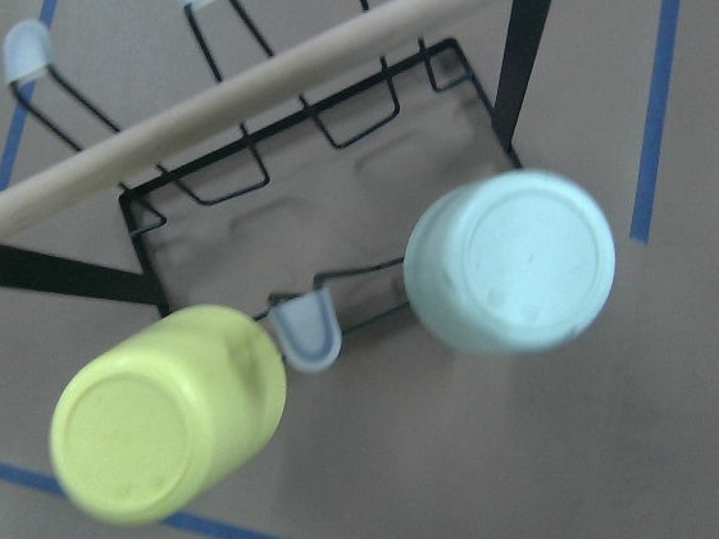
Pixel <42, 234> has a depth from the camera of 37.7 centimetres.
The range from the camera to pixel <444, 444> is 33.1 centimetres.
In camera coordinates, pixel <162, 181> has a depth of 37.1 centimetres.
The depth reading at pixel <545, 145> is 34.7 centimetres.
